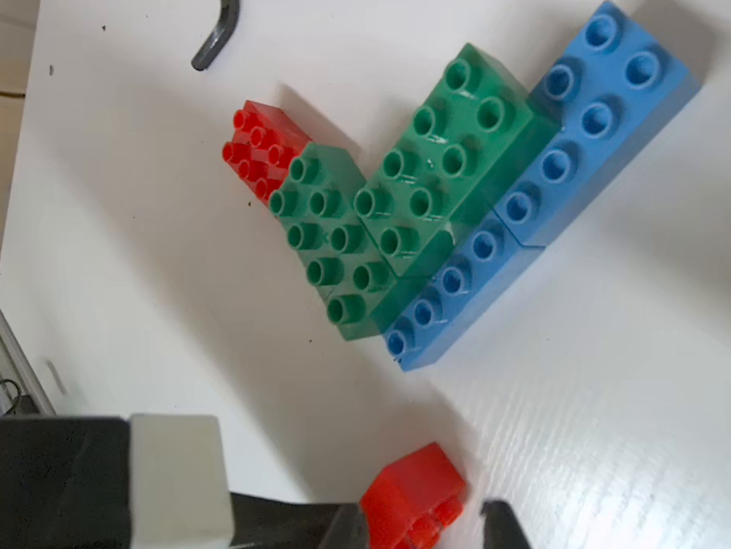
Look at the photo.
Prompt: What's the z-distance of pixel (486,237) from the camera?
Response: About 15.6 cm from the camera.

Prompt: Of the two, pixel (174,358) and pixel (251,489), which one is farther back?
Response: pixel (174,358)

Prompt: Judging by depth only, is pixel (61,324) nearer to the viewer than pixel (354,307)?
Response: No.

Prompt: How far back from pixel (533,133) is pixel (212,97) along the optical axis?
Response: Roughly 14.8 cm farther from the camera.

